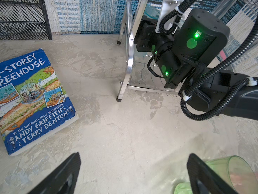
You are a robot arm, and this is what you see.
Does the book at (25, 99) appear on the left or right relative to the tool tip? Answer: left
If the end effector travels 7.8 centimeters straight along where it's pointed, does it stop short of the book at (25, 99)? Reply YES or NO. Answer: YES
